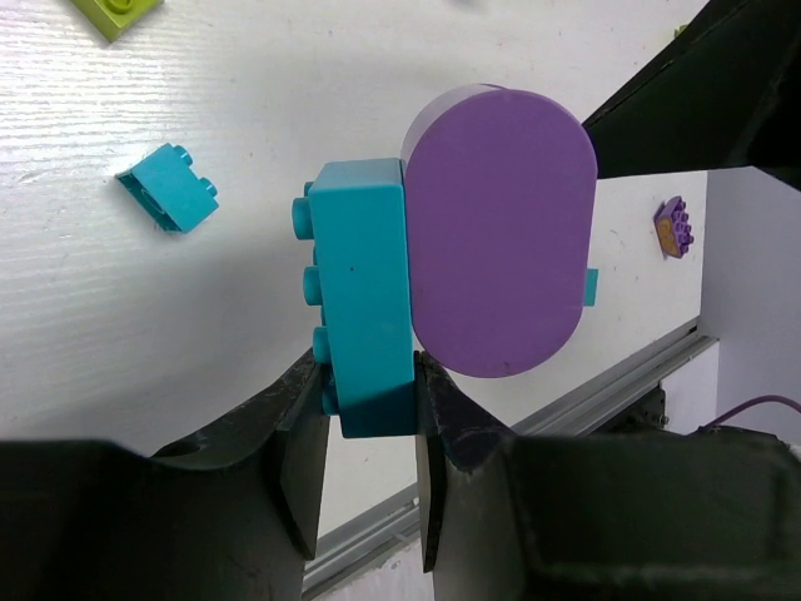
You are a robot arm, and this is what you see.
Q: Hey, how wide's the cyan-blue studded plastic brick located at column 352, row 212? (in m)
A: around 0.025 meters
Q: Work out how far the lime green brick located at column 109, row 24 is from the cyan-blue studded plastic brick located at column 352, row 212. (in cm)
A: around 16.2 centimeters
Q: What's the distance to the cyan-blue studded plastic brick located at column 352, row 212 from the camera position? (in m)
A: around 0.101 meters
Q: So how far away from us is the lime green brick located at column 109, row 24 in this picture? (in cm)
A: around 19.0 centimeters
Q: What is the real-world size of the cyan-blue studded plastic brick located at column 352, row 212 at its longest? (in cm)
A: around 7.0 centimeters
